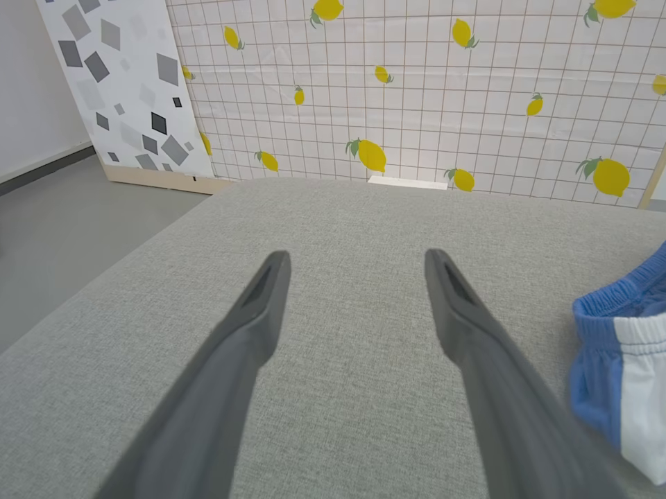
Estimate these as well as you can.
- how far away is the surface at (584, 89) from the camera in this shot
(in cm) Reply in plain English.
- Measured from the camera, the surface at (584, 89) is 69.4 cm away.
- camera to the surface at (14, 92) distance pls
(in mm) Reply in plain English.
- Seen from the camera, the surface at (14, 92) lies at a depth of 1400 mm.
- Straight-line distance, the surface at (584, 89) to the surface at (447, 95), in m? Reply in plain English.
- A straight line from the surface at (584, 89) to the surface at (447, 95) would be 0.292 m long.
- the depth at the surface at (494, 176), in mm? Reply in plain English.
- Relative to the camera, the surface at (494, 176) sits at a depth of 872 mm.
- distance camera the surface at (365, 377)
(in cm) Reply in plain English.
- The surface at (365, 377) appears at a camera distance of 21.7 cm.
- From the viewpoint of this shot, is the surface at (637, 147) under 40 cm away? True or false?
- false
